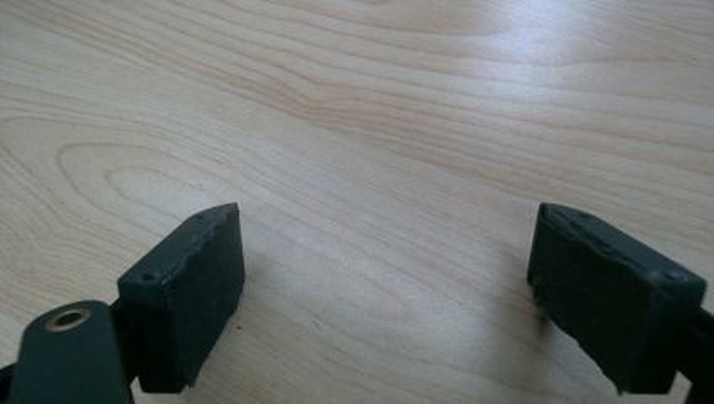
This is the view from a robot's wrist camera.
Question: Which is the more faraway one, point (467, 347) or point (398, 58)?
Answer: Point (398, 58)

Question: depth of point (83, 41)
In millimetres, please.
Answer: 150 mm

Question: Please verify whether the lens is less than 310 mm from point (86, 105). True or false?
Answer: True

